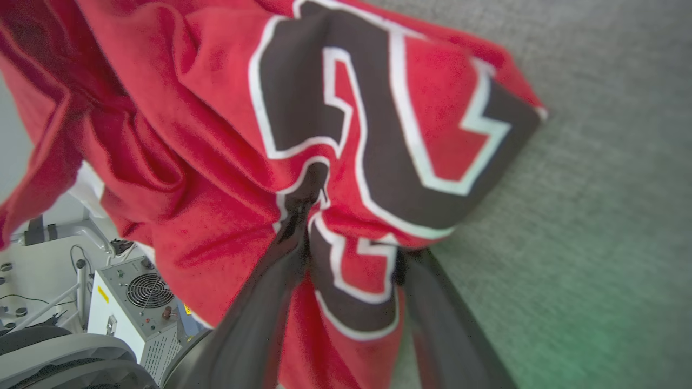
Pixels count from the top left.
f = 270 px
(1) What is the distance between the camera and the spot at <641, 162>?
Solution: 2.1 in
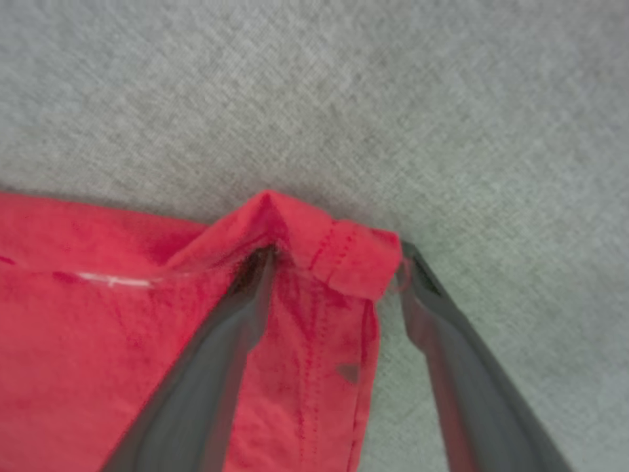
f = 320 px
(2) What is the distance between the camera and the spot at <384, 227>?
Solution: 3.4 in
